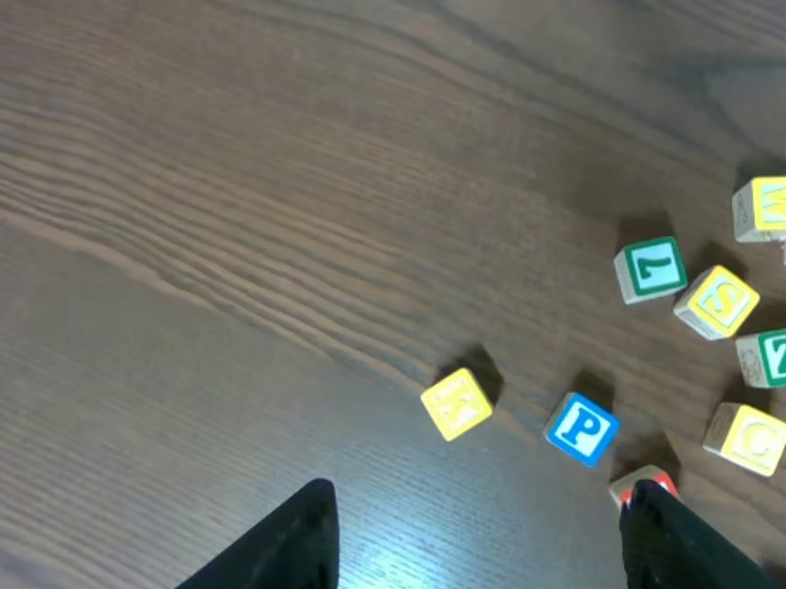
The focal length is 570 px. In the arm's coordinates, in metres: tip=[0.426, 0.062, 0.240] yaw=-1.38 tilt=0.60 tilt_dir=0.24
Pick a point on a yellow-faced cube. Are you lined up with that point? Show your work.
Yellow-faced cube: at (458, 405)
Going straight down, the gripper lands at: (486, 428)
Error right in the picture: about -0.015 m
Error up in the picture: about 0.014 m
Picture right, in the arm's axes = (cos(yaw), sin(yaw)) = (cos(-1.38), sin(-1.38)) = (0.190, -0.982)
Picture up, in the arm's axes = (-sin(yaw), cos(yaw)) = (0.982, 0.190)
Move = error right * picture right + error up * picture up = -0.015 * (0.190, -0.982) + 0.014 * (0.982, 0.190) = (0.011, 0.017) m
New position = tip + move = (0.426, 0.062) + (0.011, 0.017) = (0.437, 0.079) m
Distance to move = sqrt(0.011^2 + 0.017^2) = 0.02025 m
Lined up (within 0.02 m)? 0.02025 >= 0.02, so no
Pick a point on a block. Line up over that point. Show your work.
Block: at (717, 304)
Going straight down, the gripper lands at: (486, 428)
Error right in the picture: about 0.128 m
Error up in the picture: about 0.071 m
Picture right, in the arm's axes = (cos(yaw), sin(yaw)) = (cos(-1.38), sin(-1.38)) = (0.190, -0.982)
Picture up, in the arm's axes = (-sin(yaw), cos(yaw)) = (0.982, 0.190)
Move = error right * picture right + error up * picture up = 0.128 * (0.190, -0.982) + 0.071 * (0.982, 0.190) = (0.094, -0.112) m
New position = tip + move = (0.426, 0.062) + (0.094, -0.112) = (0.520, -0.050) m
Distance to move = sqrt(0.094^2 + (-0.112)^2) = 0.146 m
Already lined up (within 0.02 m)? 0.146 >= 0.02, so no
